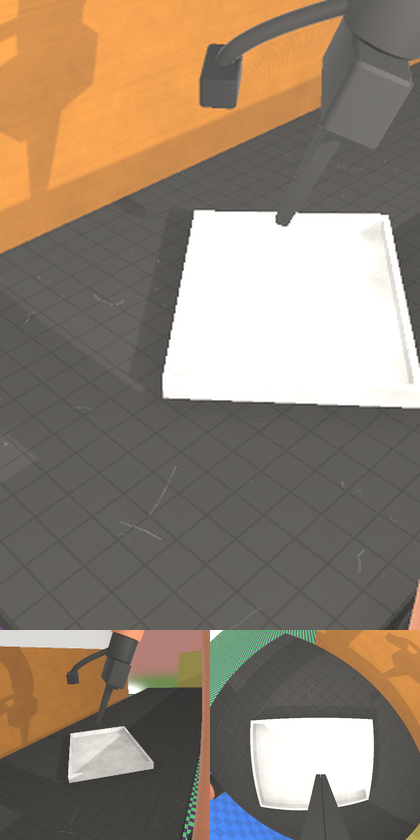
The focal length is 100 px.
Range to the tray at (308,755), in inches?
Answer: 8.4 inches
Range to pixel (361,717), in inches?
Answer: 9.1 inches
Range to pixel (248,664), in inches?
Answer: 8.4 inches
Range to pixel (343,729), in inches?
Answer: 8.8 inches
